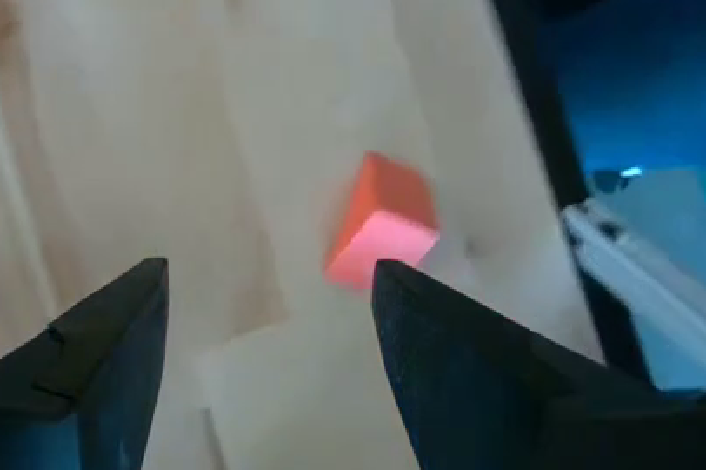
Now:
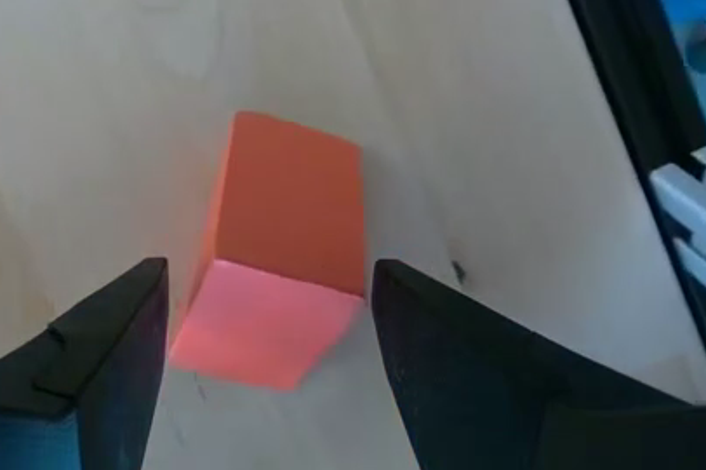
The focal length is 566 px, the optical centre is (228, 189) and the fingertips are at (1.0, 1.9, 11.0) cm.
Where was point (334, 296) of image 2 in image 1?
[427, 233]
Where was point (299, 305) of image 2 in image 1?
[407, 236]
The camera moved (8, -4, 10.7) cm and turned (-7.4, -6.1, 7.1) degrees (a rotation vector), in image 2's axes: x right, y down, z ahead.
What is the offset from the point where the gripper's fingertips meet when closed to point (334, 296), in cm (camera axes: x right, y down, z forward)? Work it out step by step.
Same point in image 1: (427, 233)
Lens distortion: small
Corrected for the turn = (427, 233) rotated by (7.4, 6.1, -7.1) degrees = (497, 130)
Disparity in y = 130 - 296 = -166 px
Pixels from centre = 130 - 189 = -59 px
Depth = (focal length × move down - pixels from centre × move ahead) / disparity = (566 × (-4) - (-59) × 10.7) / (-166) = (-2264 - (-631.3)) / (-166) = -1632.7 / (-166) = 9.8 cm
Right of the camera = (x - centre x) × depth / focal length = (334 - 228) × 9.8 / 566 = 1.8 cm
Down from the camera = (y - centre y) × depth / focal length = (296 - 189) × 9.8 / 566 = 1.9 cm
From the fingertips = (right, down, depth) - fingertips = (1.8, 1.9, 9.8) - (1.0, 1.9, 11.0) = (0.8, 0.0, -1.2) cm
Is that point where the fingertips would close? yes
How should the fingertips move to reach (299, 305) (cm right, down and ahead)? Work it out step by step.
Same point in image 1: (407, 236)
Lens distortion: small
Corrected for the turn = (407, 236) rotated by (7.4, 6.1, -7.1) degrees = (476, 136)
Disparity in x = 476 - 299 = 177 px
Pixels from centre = 476 - 228 = 248 px
Depth = (focal length × move right - pixels from centre × move ahead) / disparity = (566 × 8 - 248 × 10.7) / 177 = (4528 - 2653.6) / 177 = 1874.4 / 177 = 10.6 cm
Right of the camera = (x - centre x) × depth / focal length = (299 - 228) × 10.6 / 566 = 1.3 cm
Down from the camera = (y - centre y) × depth / focal length = (305 - 189) × 10.6 / 566 = 2.2 cm
From the fingertips = (right, down, depth) - fingertips = (1.3, 2.2, 10.6) - (1.0, 1.9, 11.0) = (0.3, 0.3, -0.4) cm
Is that point where the fingertips would close? yes
